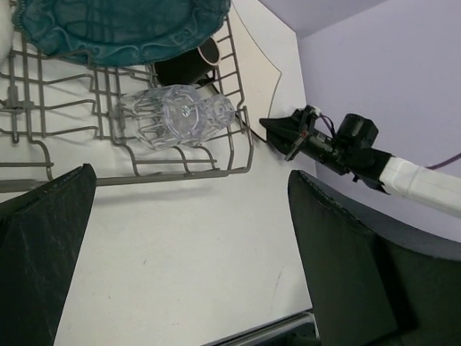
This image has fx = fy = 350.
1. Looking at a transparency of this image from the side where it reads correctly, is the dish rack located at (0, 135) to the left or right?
Left
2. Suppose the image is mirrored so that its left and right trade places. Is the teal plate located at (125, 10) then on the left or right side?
Right
